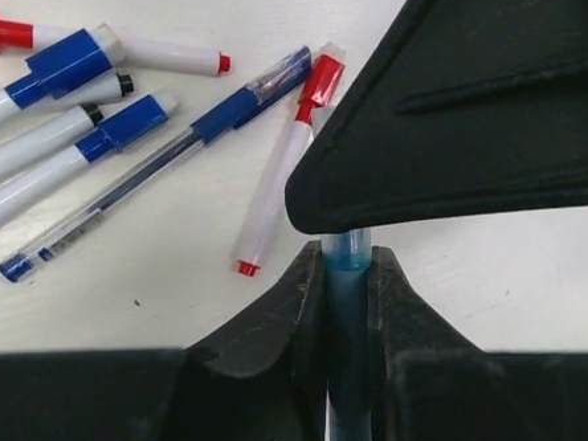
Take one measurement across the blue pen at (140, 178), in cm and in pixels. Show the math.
Physical size ≈ 14.7 cm
Edges: (4, 276), (310, 57)
Apparent size = √((310 - 4)² + (276 - 57)²) = 376 px
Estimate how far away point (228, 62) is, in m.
0.219
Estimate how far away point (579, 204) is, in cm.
9.2
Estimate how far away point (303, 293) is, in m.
0.105
